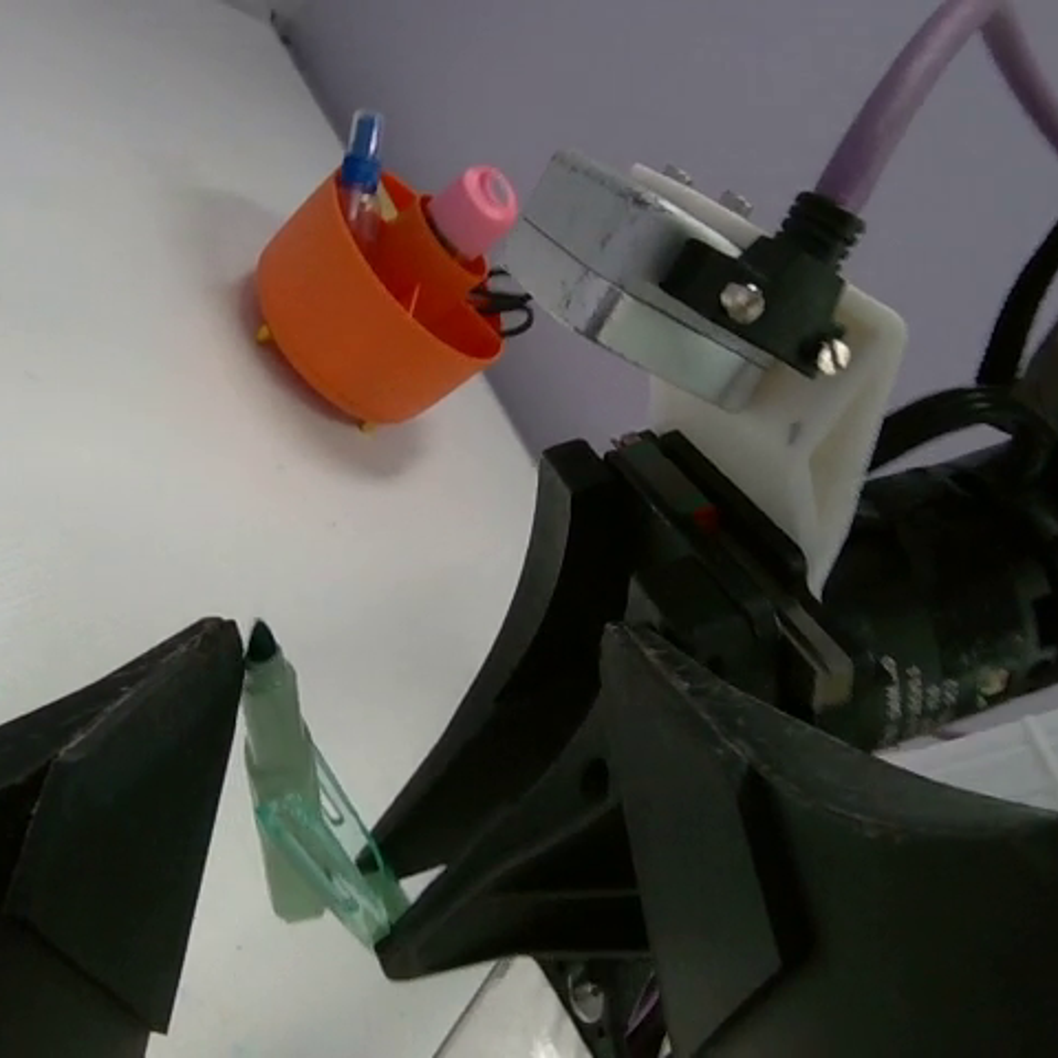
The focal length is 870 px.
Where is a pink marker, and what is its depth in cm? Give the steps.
Pixel: (474, 210)
Edges: (442, 241), (506, 178)
Size in pixels = sqrt((506 - 442)^2 + (241 - 178)^2) = 90 px
True size: about 5.3 cm
Distance = focal length * true size / size in pixels = 870 * 5.3 / 90 = 51.2 cm
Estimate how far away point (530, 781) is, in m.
0.212
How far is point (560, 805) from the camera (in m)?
0.173
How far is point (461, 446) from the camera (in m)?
0.662
